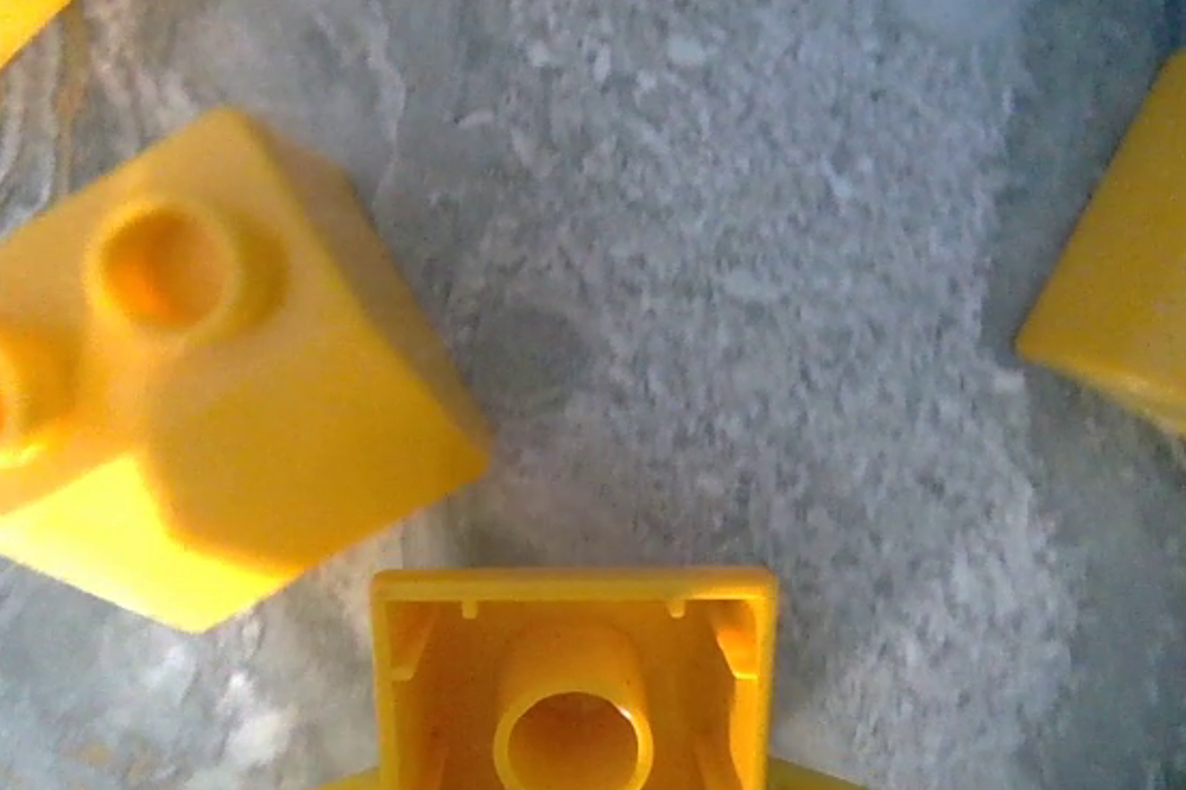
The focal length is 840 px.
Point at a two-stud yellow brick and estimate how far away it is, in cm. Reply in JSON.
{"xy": [155, 463], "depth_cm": 5.7}
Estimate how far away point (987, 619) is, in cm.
9.4
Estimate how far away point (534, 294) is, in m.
0.08
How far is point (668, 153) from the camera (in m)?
0.08
